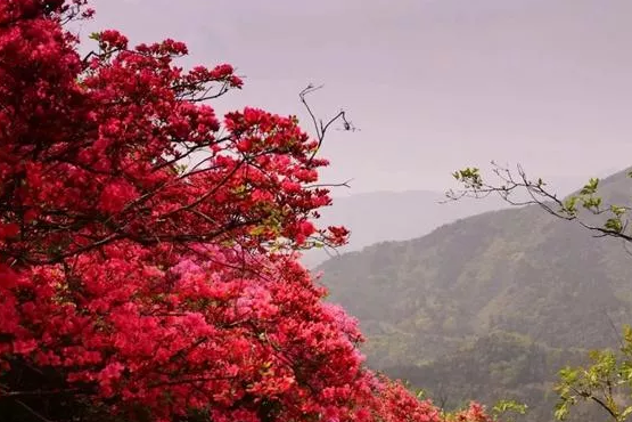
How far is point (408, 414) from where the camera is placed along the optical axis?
50.3 feet

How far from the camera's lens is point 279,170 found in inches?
251

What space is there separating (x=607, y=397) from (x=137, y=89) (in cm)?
674

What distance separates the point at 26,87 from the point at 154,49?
9.07 feet

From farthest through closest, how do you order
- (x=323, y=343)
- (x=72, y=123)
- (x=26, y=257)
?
(x=323, y=343) > (x=26, y=257) > (x=72, y=123)

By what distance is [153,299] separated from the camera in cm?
790

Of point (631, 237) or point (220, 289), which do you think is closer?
point (631, 237)

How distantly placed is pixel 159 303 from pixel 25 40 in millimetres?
5054

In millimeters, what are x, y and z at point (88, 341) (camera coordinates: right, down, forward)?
(-2850, 1631, 6665)

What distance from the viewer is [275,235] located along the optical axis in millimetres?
6257

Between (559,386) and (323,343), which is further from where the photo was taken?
(323,343)

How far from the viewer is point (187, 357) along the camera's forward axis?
712cm

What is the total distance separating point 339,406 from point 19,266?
564cm

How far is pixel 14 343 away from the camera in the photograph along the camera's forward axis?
558 cm

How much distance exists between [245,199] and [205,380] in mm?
2443

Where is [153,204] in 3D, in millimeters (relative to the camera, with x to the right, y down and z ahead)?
(-2052, -80, 6687)

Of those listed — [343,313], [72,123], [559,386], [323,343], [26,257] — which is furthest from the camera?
[343,313]

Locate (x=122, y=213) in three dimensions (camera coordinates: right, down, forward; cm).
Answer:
(-212, 3, 582)

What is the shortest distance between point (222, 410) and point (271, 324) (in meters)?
1.65

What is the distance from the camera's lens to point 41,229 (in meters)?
5.70

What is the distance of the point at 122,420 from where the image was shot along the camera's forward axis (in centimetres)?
692

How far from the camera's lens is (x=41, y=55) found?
422cm

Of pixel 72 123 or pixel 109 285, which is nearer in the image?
pixel 72 123
